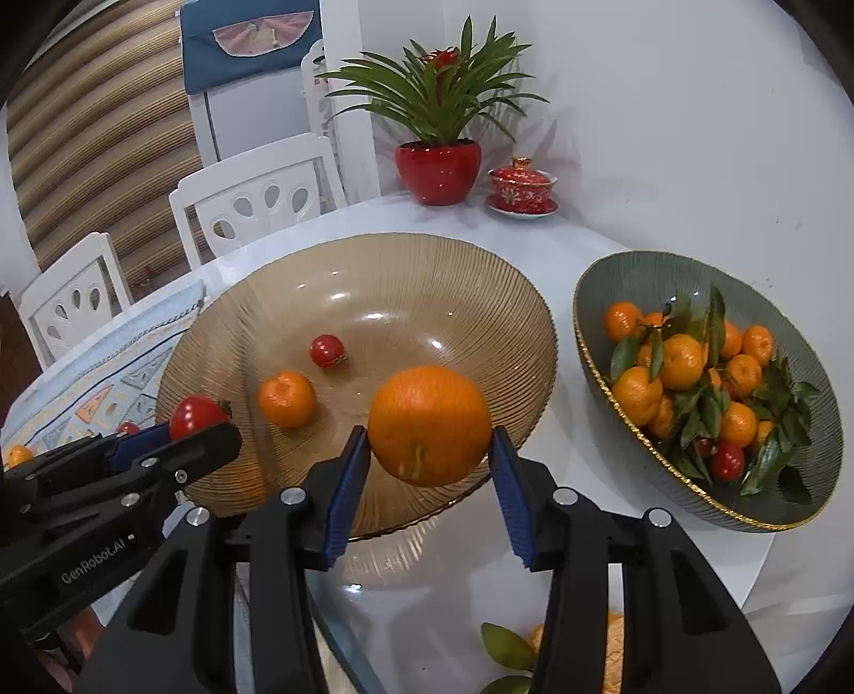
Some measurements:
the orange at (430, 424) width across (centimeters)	4
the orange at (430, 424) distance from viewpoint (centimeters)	10
